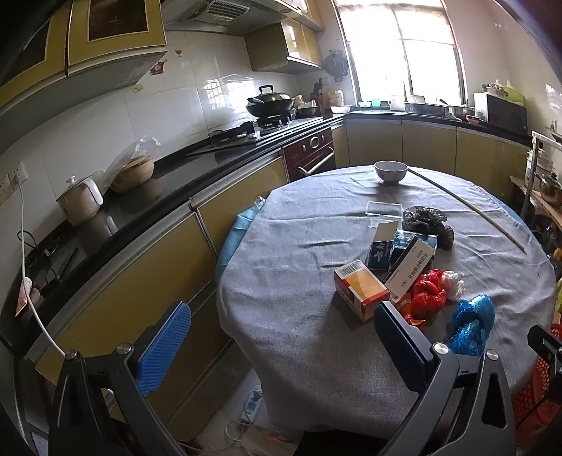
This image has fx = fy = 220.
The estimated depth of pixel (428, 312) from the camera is 231 millimeters.
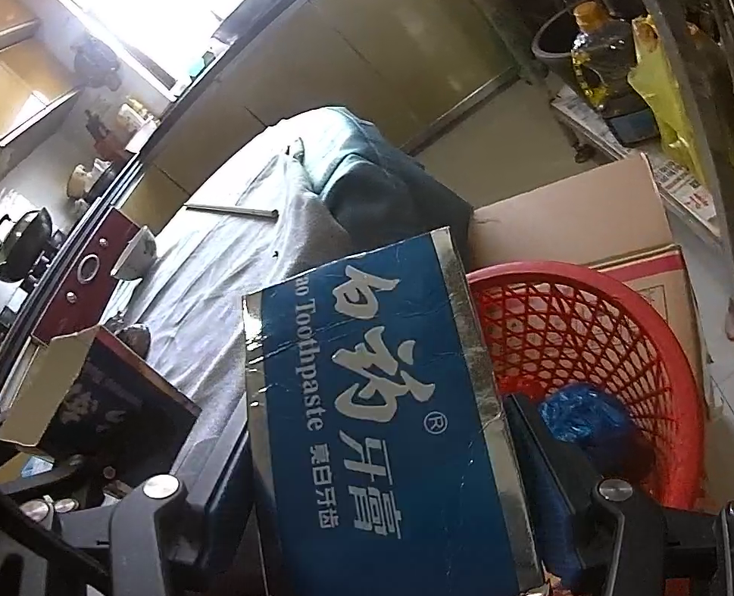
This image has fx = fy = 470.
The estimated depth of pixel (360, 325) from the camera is 102 millimeters.
